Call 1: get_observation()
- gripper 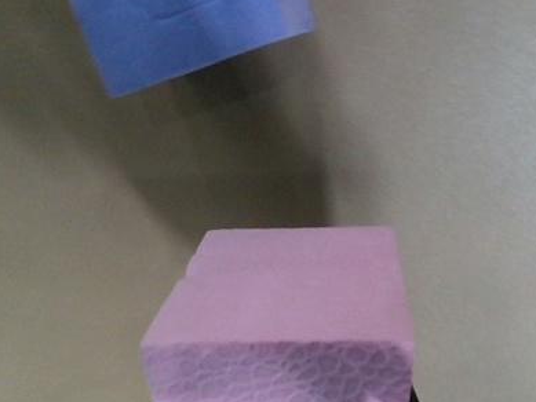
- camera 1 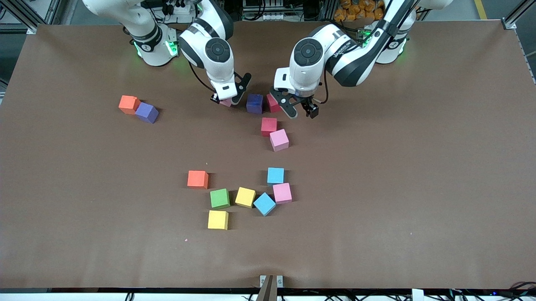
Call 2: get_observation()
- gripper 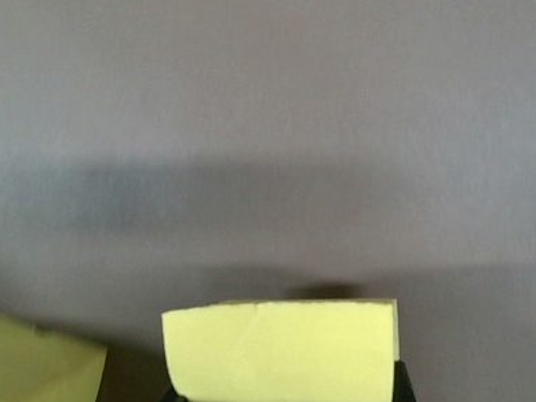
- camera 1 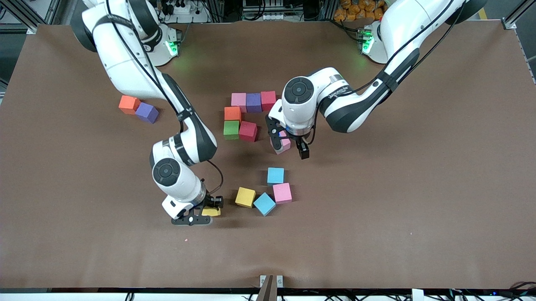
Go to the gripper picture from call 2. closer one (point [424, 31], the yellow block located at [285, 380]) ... the yellow block located at [285, 380]
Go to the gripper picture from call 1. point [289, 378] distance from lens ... 0.116 m
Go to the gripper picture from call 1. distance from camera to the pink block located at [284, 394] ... 0.117 m
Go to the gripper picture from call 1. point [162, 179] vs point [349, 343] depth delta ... 0.124 m
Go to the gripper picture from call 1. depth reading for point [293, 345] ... 0.113 m
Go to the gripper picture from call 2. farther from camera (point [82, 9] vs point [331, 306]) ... point [82, 9]
